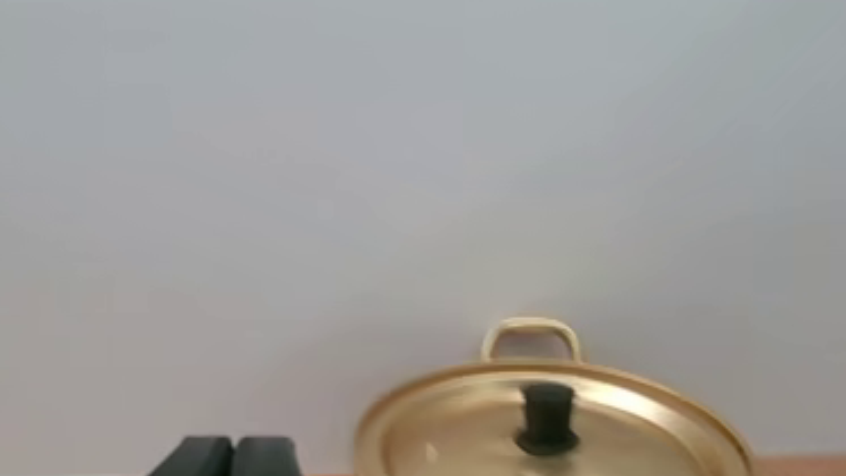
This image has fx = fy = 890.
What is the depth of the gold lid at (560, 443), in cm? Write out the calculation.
Actual size ~ 17.0 cm
Edge pixels: (360, 430), (749, 456)
Size in the image = sqrt((749 - 360)**2 + (456 - 430)**2) = 390 px
Depth = focal length * actual size / size in the image = 890 * 17.0 / 390 = 38.8 cm
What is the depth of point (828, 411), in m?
0.51
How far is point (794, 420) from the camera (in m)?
0.51
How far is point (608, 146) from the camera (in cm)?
45.1
